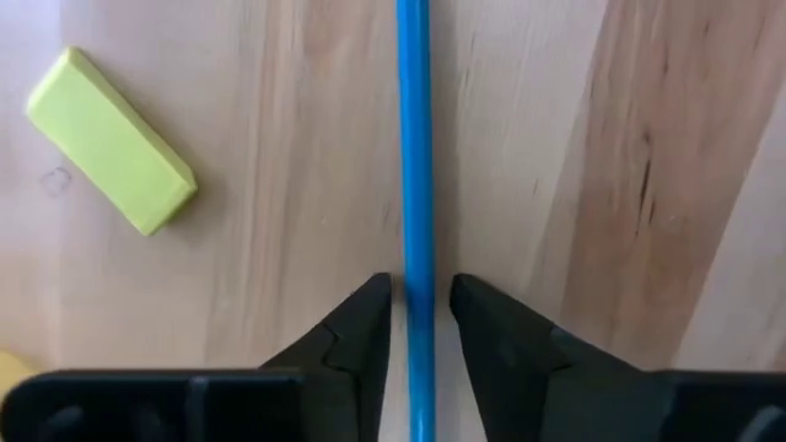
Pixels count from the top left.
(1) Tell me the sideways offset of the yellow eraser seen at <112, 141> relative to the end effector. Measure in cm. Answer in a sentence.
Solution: Seen from the wrist camera, the yellow eraser seen at <112, 141> is offset from the fingertips by 8.4 cm to the left.
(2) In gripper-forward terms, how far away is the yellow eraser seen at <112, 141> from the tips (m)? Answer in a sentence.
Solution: Along the tool axis, the yellow eraser seen at <112, 141> sits beyond the tool tip by 0.008 m.
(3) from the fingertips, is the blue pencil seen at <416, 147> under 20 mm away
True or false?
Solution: False
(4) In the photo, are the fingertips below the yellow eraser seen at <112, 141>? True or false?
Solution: True.
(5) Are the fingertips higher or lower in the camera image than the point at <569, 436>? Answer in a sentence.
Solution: In the camera image, the fingertips appear higher than the point at <569, 436>.
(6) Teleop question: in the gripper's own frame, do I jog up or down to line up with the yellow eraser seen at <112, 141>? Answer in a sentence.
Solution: In gripper coordinates, pointing straight at the yellow eraser seen at <112, 141> requires the gripper to move up.
